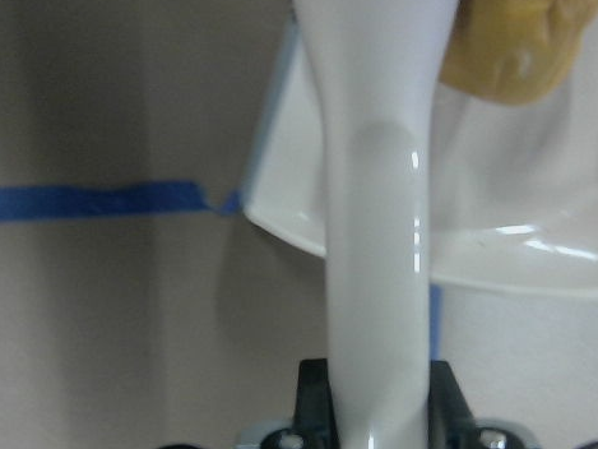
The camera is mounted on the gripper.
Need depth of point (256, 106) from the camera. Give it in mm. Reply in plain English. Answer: Point (256, 106) sits about 190 mm away.
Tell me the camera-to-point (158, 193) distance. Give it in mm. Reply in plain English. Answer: Roughly 185 mm from the viewpoint.
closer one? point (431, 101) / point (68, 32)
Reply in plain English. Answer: Point (431, 101) is closer to the camera.
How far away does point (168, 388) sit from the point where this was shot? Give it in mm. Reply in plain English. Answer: Roughly 196 mm.
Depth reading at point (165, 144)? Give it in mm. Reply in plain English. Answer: Depth: 183 mm.
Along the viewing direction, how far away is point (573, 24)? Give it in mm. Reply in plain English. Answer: That's 191 mm.
